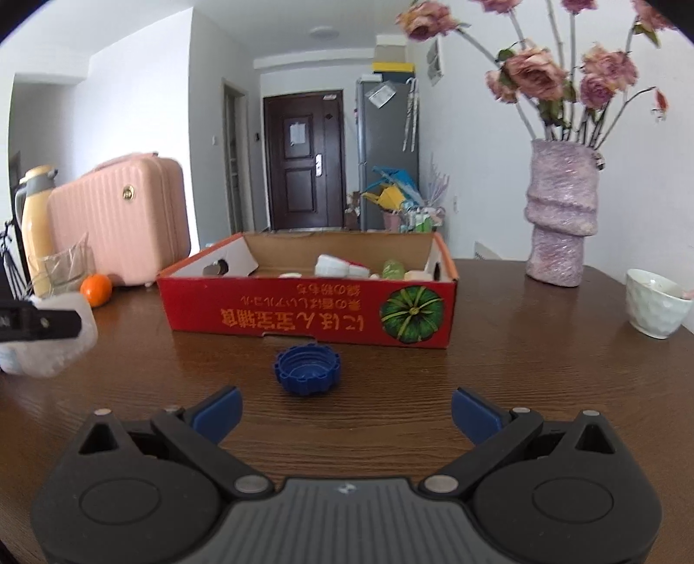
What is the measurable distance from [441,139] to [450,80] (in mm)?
463

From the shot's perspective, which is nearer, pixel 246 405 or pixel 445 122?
pixel 246 405

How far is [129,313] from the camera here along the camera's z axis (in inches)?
16.03

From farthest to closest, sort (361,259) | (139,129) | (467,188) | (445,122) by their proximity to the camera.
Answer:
(139,129) → (445,122) → (467,188) → (361,259)

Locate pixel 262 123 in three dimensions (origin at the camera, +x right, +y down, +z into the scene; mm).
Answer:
(-1260, -2787, 4022)

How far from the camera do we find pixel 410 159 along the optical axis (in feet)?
8.847

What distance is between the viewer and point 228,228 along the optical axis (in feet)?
10.956

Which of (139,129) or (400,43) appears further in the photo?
(400,43)

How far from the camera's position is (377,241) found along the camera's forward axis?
0.490m

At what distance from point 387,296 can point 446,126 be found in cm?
194.0

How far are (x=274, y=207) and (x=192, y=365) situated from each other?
470.2 cm

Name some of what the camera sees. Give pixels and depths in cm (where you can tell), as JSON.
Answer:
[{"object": "ridged blue cap", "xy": [307, 368]}, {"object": "red carton", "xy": [304, 310], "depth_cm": 30.8}]

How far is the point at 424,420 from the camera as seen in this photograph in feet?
0.722

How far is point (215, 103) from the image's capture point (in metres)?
2.582

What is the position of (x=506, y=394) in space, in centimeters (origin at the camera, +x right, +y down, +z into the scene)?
(13.0, 6.6, 23.7)

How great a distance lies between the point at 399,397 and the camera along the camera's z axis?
0.803ft

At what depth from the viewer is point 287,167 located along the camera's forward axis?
433.3 cm

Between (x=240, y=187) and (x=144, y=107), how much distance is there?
1.754 metres
